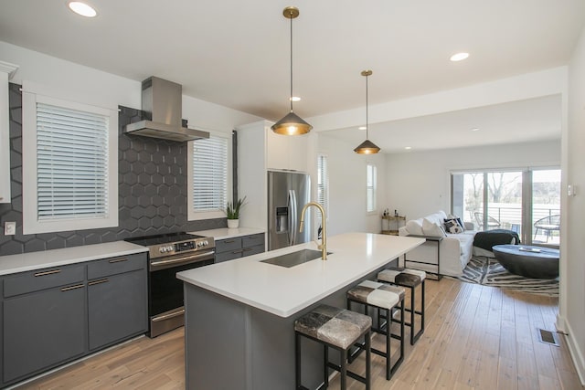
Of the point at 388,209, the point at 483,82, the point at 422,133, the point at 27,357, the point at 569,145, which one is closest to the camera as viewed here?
the point at 27,357

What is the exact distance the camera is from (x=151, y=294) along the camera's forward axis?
280 centimetres

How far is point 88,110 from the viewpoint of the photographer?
2.89 m

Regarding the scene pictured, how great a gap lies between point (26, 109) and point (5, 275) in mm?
1430

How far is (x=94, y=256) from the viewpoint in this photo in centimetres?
245

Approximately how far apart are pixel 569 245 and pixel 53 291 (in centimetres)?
447

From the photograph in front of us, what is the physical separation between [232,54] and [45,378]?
9.97 feet

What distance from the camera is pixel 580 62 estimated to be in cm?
234

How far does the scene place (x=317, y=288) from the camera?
159 centimetres

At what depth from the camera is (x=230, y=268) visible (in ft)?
6.59

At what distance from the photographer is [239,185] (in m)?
4.31

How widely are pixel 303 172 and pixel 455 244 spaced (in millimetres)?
2752

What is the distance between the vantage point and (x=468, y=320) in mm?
3236

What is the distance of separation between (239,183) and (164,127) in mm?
1510

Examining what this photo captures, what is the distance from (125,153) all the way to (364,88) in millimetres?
2802

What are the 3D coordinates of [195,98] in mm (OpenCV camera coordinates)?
(-1275, -1269, 3812)

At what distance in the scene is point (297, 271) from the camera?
1.93 metres

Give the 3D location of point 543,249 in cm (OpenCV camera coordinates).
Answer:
(418, 91, 486)

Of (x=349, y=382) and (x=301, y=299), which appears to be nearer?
(x=301, y=299)

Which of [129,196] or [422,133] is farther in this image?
[422,133]

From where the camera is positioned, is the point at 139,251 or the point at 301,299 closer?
the point at 301,299

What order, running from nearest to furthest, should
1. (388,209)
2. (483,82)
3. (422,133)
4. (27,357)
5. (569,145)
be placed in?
(27,357) < (569,145) < (483,82) < (422,133) < (388,209)

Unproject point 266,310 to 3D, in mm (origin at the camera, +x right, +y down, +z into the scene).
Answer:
(-122, 540, 1364)
